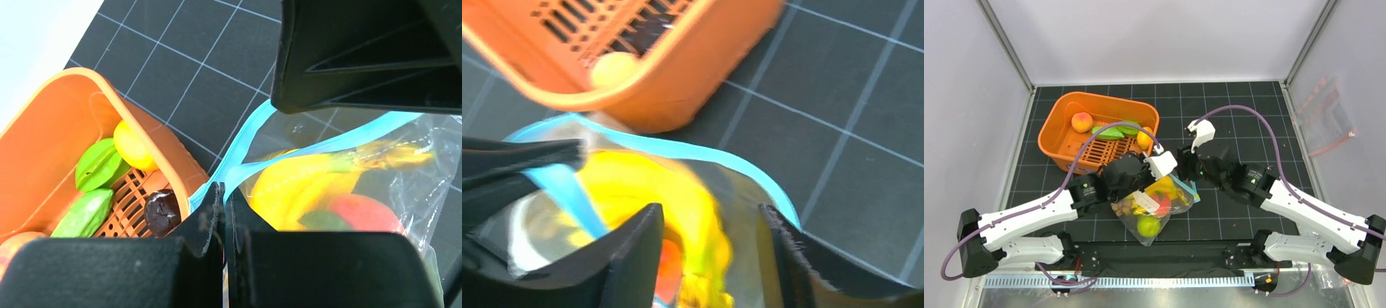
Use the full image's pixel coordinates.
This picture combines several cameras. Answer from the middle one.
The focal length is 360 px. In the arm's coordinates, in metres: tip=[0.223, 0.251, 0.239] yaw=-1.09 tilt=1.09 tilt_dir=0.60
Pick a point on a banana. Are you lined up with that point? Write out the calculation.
Banana: at (695, 216)
Spot straight below the gripper: (759, 233)
Offset right in the picture ~ -0.031 m
Offset up in the picture ~ 0.006 m
Picture right, in the arm's axes = (cos(yaw), sin(yaw)) = (cos(-1.09), sin(-1.09)) = (0.462, -0.887)
Picture up, in the arm's axes = (-sin(yaw), cos(yaw)) = (0.887, 0.462)
Move = offset right * picture right + offset up * picture up = -0.031 * (0.462, -0.887) + 0.006 * (0.887, 0.462) = (-0.009, 0.030) m
Goal = tip + move = (0.223, 0.251) + (-0.009, 0.030) = (0.214, 0.281) m
Distance to move = sqrt((-0.009)**2 + 0.030**2) = 0.031 m
Lined up (within 0.02 m)? 0.031 >= 0.02, so no
